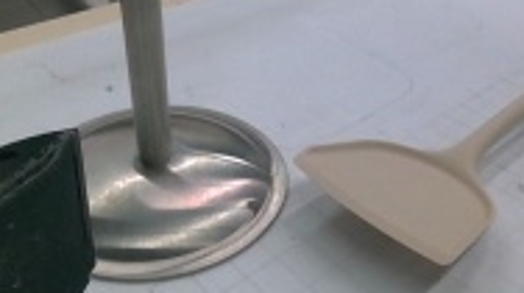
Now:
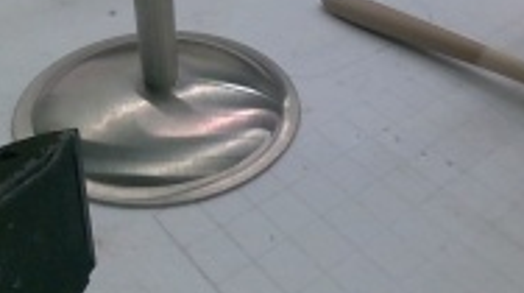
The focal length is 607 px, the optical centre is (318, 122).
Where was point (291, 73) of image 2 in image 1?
[278, 144]
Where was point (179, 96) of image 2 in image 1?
[173, 169]
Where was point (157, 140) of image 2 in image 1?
[153, 214]
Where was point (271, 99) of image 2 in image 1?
[260, 168]
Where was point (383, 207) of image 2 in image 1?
[367, 275]
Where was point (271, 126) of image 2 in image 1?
[261, 196]
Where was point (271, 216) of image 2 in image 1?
[261, 286]
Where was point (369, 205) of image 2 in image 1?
[354, 272]
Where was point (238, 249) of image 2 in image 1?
out of view
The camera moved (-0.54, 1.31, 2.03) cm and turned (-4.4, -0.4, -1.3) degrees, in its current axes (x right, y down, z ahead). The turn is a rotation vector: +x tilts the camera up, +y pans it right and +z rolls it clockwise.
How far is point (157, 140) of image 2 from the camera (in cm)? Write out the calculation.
In image 1: (153, 214)
Lens distortion: small
With the camera's turn undone = (153, 214) rotated by (4.4, 0.4, 1.3) degrees = (157, 163)
Disparity in y = 163 - 140 = 23 px
Pixels from centre = 163 - 122 = 41 px
Depth = (focal length * move down - pixels from centre * move ahead) / disparity = (607 * 1.31 - 41 * 2.03) / 23 = (795.17 - 83.23) / 23 = 711.94 / 23 = 31.0 cm
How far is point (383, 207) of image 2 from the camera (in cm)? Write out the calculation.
In image 1: (367, 275)
Lens distortion: small
With the camera's turn undone = (367, 275) rotated by (4.4, 0.4, 1.3) degrees = (368, 227)
Disparity in y = 227 - 207 = 20 px
Pixels from centre = 227 - 122 = 105 px
Depth = (focal length * move down - pixels from centre * move ahead) / disparity = (607 * 1.31 - 105 * 2.03) / 20 = (795.17 - 213.15) / 20 = 582.02 / 20 = 29.1 cm
